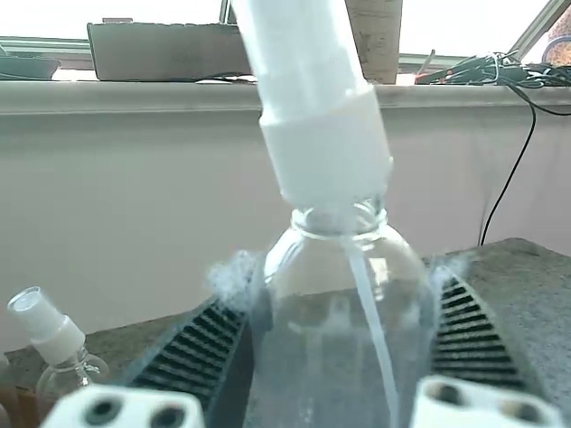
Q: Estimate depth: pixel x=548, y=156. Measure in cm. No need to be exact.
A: 70
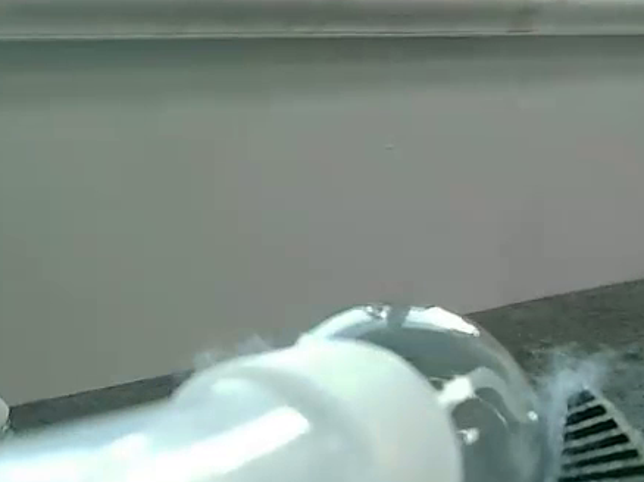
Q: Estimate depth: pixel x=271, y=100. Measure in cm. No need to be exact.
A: 47
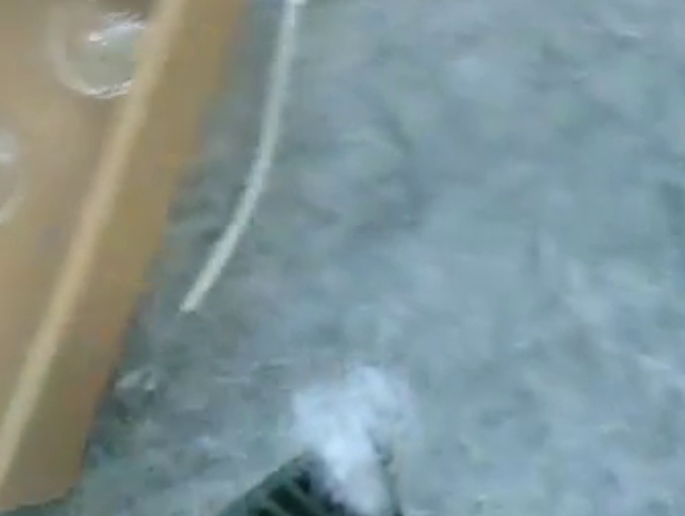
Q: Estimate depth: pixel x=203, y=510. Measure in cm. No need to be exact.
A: 26
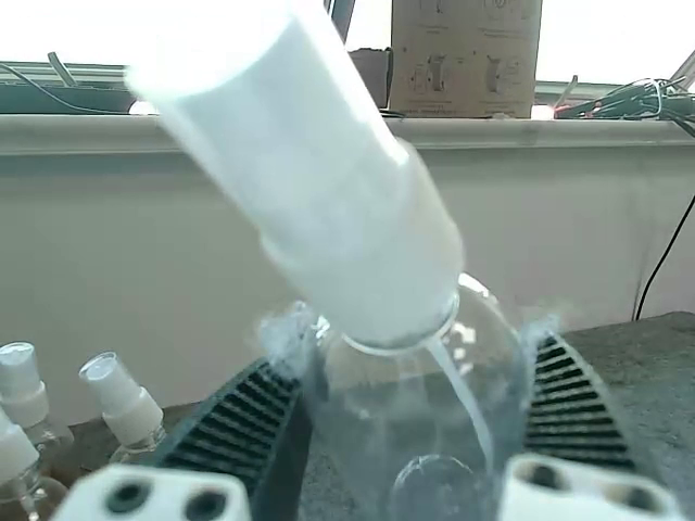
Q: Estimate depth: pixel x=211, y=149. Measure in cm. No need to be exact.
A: 7
